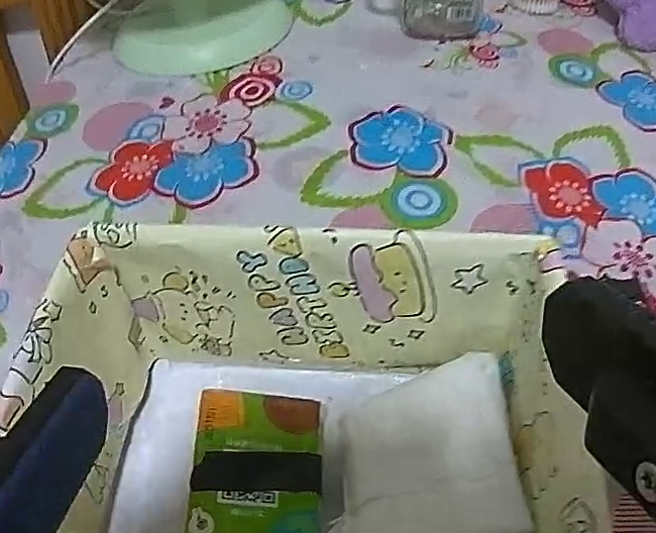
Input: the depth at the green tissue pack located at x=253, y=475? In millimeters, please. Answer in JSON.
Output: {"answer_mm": 241}
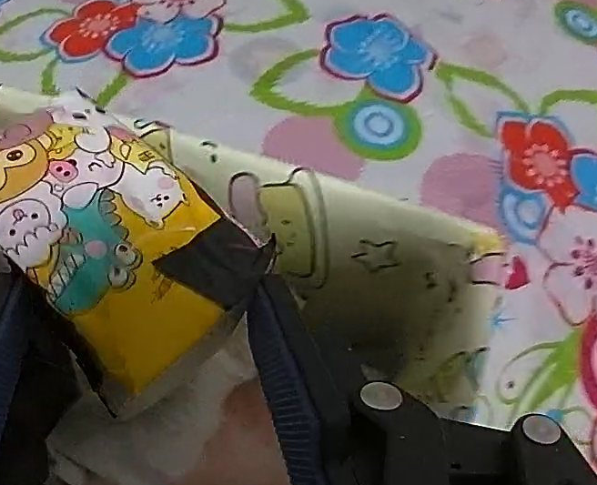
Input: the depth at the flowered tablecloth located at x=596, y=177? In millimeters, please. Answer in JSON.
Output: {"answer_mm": 297}
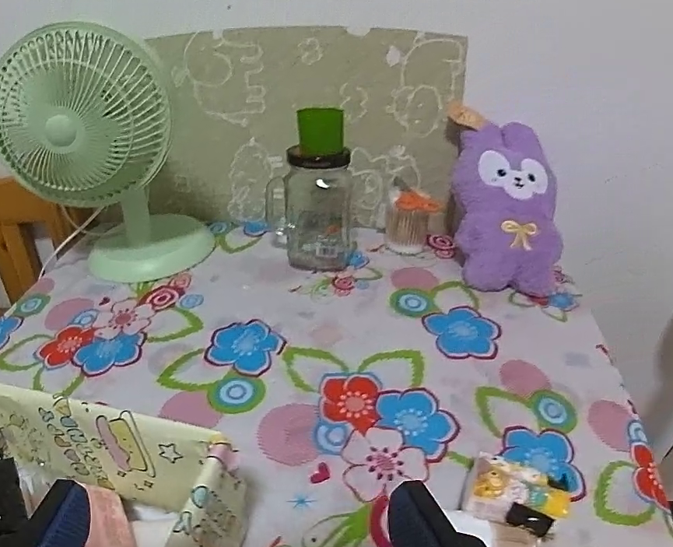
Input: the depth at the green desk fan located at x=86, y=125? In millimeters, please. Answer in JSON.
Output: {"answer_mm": 412}
